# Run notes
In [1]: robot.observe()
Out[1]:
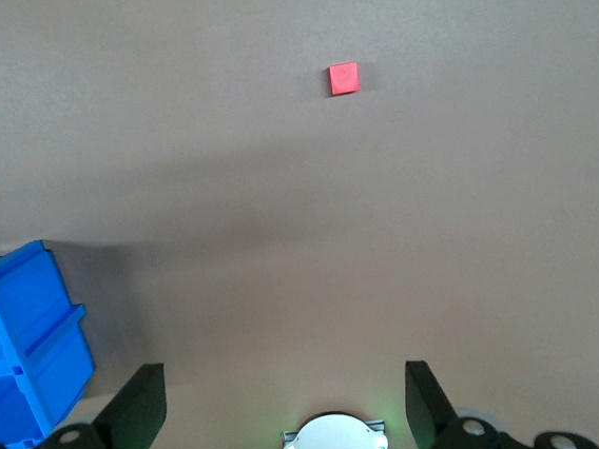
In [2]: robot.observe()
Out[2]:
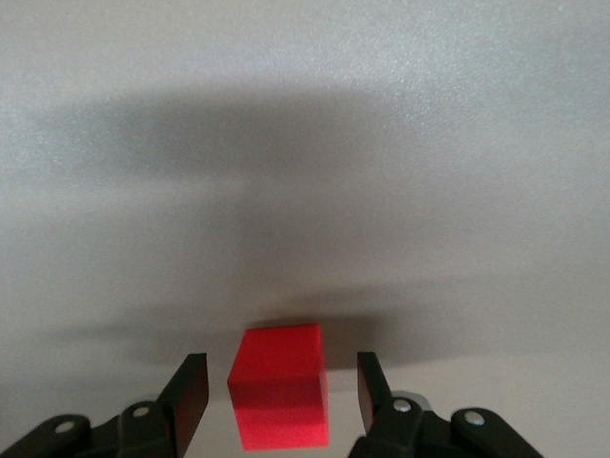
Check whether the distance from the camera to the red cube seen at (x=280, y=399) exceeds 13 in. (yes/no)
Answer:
no
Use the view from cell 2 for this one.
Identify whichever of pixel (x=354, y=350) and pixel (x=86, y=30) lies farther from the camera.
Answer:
It would be pixel (x=354, y=350).
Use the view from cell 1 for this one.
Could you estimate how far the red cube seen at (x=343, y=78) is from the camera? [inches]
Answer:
20 in from the camera.
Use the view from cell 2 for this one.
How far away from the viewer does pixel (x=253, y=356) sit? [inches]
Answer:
It's about 6 in away.
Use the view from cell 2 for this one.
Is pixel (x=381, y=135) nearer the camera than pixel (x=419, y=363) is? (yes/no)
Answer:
yes
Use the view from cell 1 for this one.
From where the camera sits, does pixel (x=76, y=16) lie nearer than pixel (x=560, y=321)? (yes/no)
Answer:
yes
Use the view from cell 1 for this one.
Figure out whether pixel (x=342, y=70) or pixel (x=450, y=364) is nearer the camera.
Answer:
Going with pixel (x=342, y=70).
